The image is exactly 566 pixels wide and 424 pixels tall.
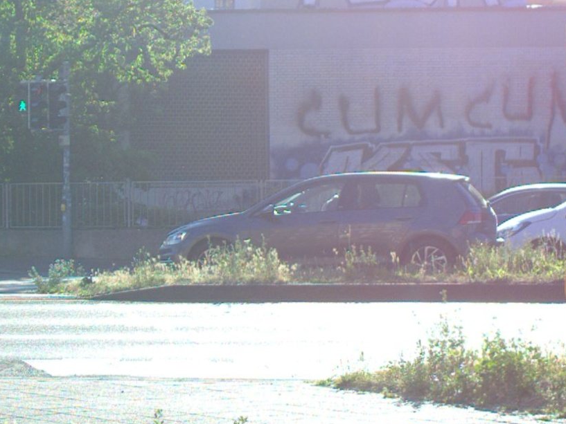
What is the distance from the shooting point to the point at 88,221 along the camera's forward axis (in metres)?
42.6

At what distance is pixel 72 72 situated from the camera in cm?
4492

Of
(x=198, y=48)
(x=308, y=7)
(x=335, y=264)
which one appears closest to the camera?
(x=335, y=264)

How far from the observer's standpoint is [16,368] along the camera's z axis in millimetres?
18589

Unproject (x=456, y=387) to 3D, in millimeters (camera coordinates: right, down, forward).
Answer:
(1142, 1155, 15782)

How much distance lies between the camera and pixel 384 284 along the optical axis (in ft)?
83.0

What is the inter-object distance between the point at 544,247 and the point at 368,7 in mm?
27796

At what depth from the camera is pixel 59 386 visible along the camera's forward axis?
16957 mm

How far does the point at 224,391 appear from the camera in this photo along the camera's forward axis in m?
16.7

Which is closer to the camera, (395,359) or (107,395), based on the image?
(107,395)

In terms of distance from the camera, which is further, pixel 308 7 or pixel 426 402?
pixel 308 7

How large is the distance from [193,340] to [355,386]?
13.5 feet

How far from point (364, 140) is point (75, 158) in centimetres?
1100

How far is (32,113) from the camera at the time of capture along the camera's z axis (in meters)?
43.0

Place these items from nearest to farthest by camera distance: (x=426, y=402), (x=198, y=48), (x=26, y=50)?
1. (x=426, y=402)
2. (x=26, y=50)
3. (x=198, y=48)

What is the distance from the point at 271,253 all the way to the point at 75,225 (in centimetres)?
1476

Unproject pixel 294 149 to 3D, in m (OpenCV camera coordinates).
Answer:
(0.25, -1.38, 52.44)

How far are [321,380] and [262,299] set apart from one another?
7.67 metres

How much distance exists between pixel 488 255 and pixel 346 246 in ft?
5.62

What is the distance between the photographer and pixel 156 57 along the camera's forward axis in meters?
50.6

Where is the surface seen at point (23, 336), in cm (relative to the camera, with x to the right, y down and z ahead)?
(-235, 112, 2146)

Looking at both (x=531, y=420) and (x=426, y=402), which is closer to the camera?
(x=531, y=420)

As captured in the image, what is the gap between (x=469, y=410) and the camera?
1516cm
